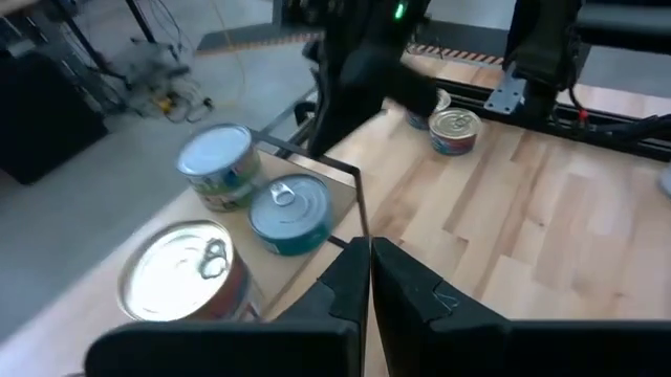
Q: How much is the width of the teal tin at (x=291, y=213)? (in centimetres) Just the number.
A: 8.4
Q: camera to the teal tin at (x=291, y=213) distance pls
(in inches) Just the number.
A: 13.3
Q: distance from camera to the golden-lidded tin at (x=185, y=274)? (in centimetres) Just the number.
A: 24.3
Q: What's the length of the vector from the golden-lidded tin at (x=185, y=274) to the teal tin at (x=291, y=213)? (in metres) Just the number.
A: 0.120
